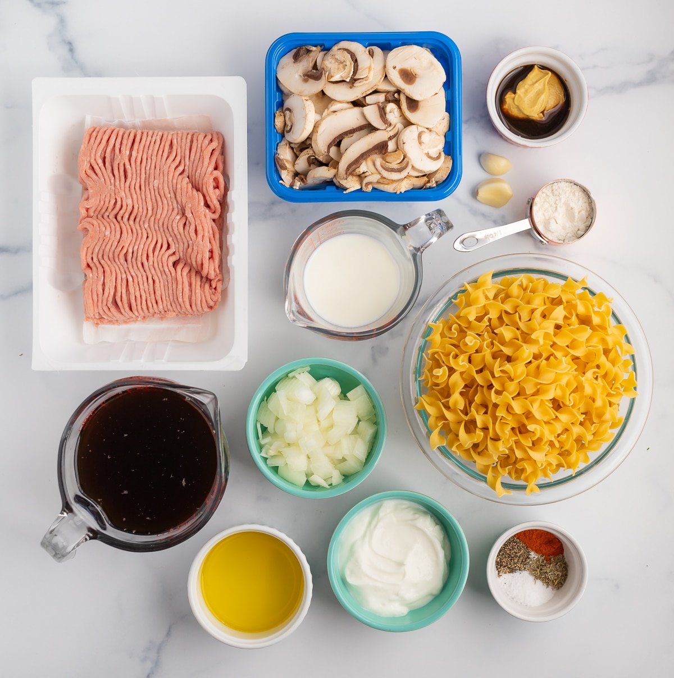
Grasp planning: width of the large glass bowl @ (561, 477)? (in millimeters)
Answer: 187
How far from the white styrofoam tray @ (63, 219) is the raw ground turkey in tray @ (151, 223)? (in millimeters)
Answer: 73
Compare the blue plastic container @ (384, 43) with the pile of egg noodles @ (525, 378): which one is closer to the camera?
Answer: pile of egg noodles
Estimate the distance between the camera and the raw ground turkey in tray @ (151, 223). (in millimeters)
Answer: 641
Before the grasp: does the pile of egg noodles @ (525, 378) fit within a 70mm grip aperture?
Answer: No.
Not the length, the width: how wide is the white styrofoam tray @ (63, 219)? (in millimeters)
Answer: 161
